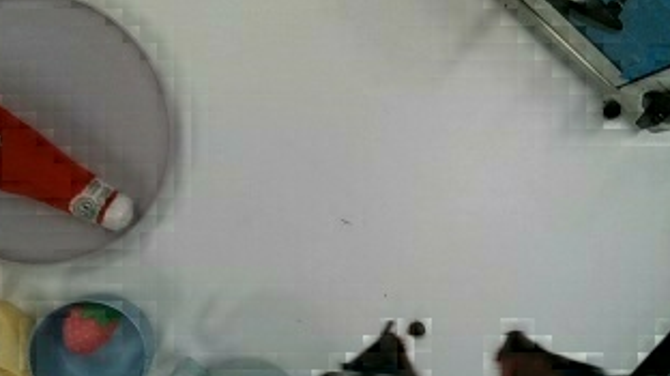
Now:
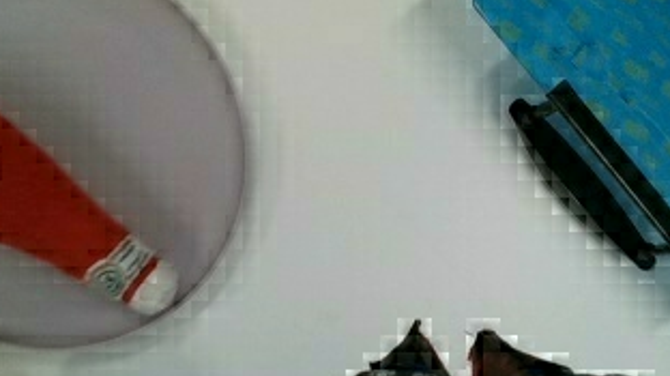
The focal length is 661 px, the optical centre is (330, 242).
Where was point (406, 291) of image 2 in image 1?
[475, 352]
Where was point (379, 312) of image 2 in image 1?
[458, 369]
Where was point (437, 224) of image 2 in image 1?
[489, 305]
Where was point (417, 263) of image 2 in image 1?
[479, 333]
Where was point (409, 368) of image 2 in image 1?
on the gripper
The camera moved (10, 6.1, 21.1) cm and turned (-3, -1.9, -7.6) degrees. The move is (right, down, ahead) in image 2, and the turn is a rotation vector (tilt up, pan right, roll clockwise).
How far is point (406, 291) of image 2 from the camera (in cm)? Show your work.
Same point in image 1: (475, 352)
Lens distortion: small
Corrected for the turn = (475, 352) rotated by (3, 1.9, 7.6) degrees = (483, 337)
Disparity in x = 483 - 406 = 77 px
Pixels from centre = 483 - 330 = 153 px
Depth = (focal length · move right - pixels from centre · move ahead) / disparity = (661 · 10 - 153 · 21.1) / 77 = (6610 - 3228.3) / 77 = 3381.7 / 77 = 43.9 cm
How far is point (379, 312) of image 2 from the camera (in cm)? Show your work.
Same point in image 1: (458, 369)
Lens distortion: small
Corrected for the turn = (458, 369) rotated by (3, 1.9, 7.6) degrees = (464, 351)
Disparity in x = 464 - 379 = 85 px
Pixels from centre = 464 - 330 = 134 px
Depth = (focal length · move right - pixels from centre · move ahead) / disparity = (661 · 10 - 134 · 21.1) / 85 = (6610 - 2827.4) / 85 = 3782.6 / 85 = 44.5 cm
